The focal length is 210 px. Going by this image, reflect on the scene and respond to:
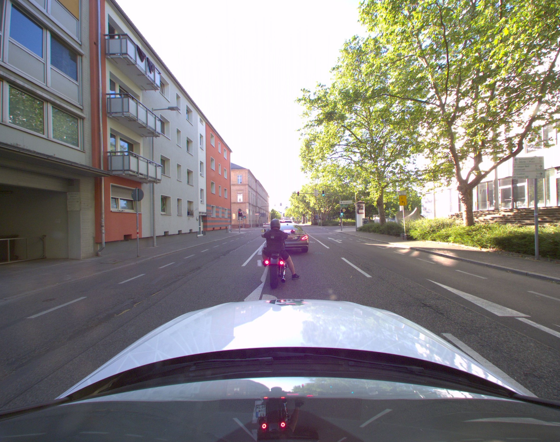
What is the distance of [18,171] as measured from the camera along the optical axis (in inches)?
287

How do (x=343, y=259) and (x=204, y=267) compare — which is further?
(x=343, y=259)

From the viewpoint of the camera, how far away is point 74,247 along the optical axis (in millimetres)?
8893

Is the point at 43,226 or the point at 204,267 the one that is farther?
the point at 43,226

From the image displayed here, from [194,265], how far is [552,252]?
40.5 feet

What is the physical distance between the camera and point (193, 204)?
62.9 ft

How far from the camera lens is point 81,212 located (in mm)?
8911

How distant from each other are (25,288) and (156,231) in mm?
8535

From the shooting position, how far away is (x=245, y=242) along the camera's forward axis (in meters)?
15.7

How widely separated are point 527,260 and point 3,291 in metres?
15.3

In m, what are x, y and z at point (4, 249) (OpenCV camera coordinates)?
(-11.34, 1.20, 8.51)

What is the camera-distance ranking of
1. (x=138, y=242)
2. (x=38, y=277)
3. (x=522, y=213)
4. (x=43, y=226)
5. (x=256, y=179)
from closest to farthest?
1. (x=38, y=277)
2. (x=43, y=226)
3. (x=138, y=242)
4. (x=522, y=213)
5. (x=256, y=179)

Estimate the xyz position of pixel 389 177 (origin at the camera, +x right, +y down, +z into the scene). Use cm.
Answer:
(1142, -451, 2265)

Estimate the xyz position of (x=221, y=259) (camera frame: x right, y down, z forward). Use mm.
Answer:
(-2662, 1653, 8930)

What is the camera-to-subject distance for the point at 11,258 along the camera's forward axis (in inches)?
312

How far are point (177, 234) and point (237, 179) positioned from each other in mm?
33933

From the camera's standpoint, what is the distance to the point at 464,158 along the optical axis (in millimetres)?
12238

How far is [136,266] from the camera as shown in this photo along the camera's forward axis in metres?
7.89

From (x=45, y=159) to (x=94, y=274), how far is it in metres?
4.01

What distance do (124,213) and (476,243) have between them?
57.0 ft

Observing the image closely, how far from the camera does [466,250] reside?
936 cm

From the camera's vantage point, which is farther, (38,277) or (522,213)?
(522,213)

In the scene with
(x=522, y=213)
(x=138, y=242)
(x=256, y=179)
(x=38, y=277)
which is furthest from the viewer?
(x=256, y=179)
